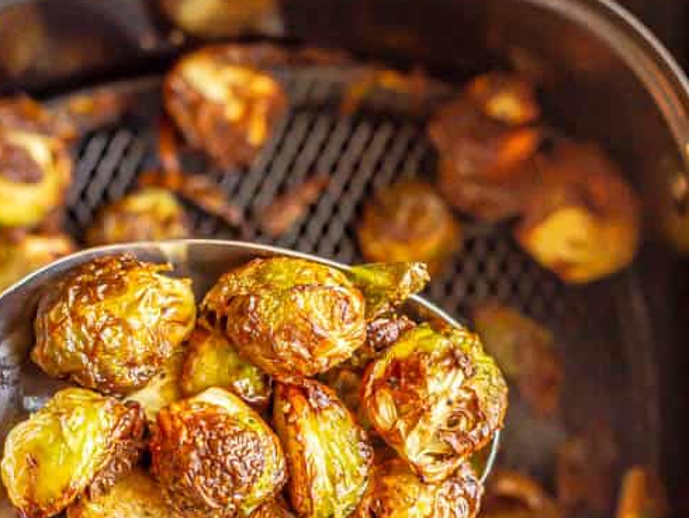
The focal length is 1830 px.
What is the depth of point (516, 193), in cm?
45.1
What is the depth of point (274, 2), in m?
0.436
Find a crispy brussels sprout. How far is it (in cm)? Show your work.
Location: (290, 316)
Edge pixels: (205, 296), (364, 332)
Span in the image = √((364 − 205)² + (332 − 296)²) = 163 px
True span ≈ 3.3 cm
Depth = focal length × true span ÷ span in the image = 1830 × 3.3 ÷ 163 = 37.0 cm
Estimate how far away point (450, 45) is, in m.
0.444
